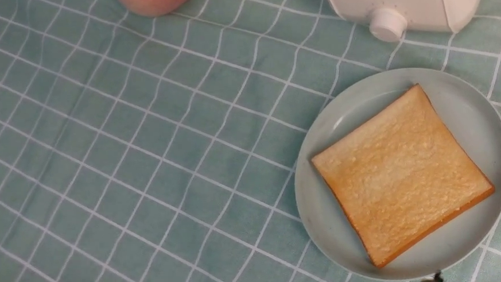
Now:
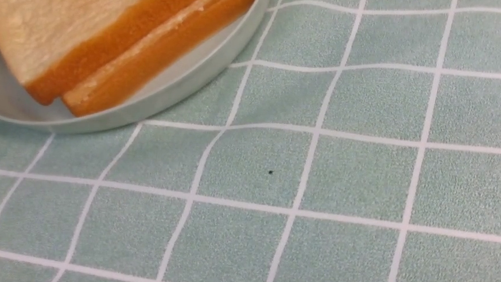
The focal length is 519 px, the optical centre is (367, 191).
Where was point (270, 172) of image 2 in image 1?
out of view
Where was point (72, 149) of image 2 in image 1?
[370, 281]
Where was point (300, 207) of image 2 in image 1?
out of view
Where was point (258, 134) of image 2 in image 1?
out of view
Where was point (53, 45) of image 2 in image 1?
[370, 231]
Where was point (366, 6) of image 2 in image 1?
out of view
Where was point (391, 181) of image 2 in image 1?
out of view
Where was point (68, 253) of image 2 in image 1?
out of view
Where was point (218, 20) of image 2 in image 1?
[466, 211]
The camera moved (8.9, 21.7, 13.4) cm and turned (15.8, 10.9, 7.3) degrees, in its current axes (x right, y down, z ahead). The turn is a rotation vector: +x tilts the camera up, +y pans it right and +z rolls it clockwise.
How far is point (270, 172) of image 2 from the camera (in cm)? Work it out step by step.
Match in image 1: out of view, so can't triangulate
Estimated depth ≈ 23.2 cm
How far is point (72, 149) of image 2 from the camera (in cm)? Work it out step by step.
Match in image 1: (370, 281)
Lens distortion: small
Corrected for the turn = (370, 281) rotated by (-15.8, -10.9, -7.3) degrees = (288, 448)
Disparity in y = 448 - 149 = 299 px
Pixels from centre = 448 - 191 = 257 px
Depth = (focal length · move down - pixels from centre · move ahead) / disparity = (519 · 21.7 - 257 · 13.4) / 299 = (11262.3 - 3443.8) / 299 = 7818.5 / 299 = 26.1 cm
